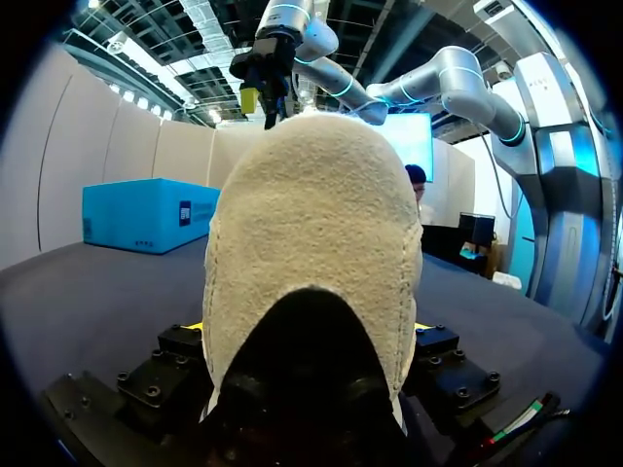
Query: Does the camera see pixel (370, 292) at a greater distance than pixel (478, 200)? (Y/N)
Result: N
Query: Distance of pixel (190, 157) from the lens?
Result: 2.1 m
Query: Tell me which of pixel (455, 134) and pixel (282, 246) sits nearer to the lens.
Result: pixel (282, 246)
